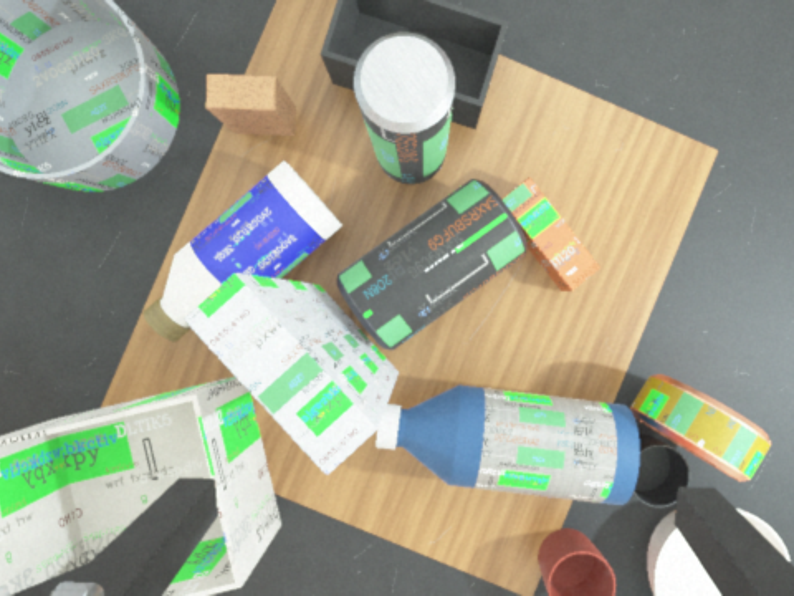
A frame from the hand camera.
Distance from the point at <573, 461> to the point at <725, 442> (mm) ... 93
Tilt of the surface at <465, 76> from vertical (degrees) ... 90
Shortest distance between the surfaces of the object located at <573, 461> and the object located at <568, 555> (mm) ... 34
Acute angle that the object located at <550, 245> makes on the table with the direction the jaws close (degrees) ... 51
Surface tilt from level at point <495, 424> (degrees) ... 29
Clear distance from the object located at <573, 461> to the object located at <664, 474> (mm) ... 10
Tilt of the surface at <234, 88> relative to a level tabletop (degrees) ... 0
